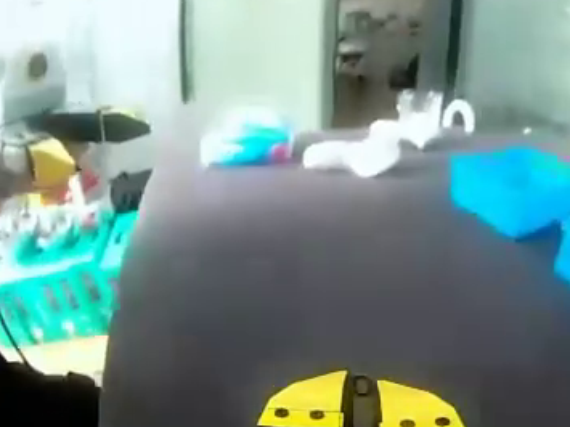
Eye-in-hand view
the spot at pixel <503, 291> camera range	22.3 cm.
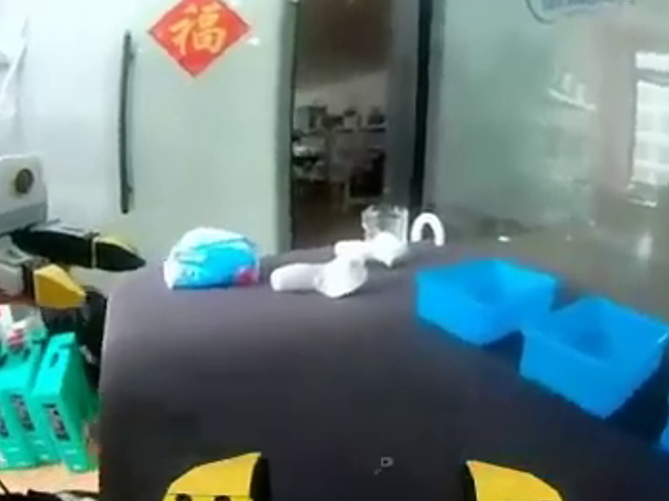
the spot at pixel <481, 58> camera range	74.0 cm.
